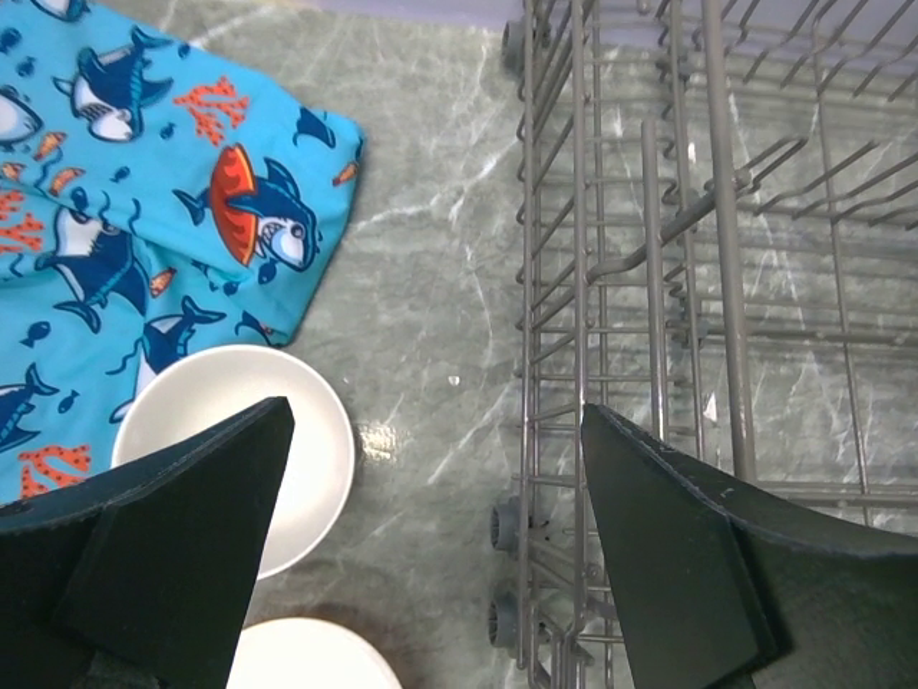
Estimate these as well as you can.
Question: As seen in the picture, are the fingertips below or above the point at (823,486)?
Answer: above

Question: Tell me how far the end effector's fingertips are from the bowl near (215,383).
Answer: 0.198 meters

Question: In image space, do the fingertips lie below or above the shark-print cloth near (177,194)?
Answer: below

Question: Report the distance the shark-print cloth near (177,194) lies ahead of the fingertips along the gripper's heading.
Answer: 0.187 meters

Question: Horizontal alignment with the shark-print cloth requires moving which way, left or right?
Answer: left

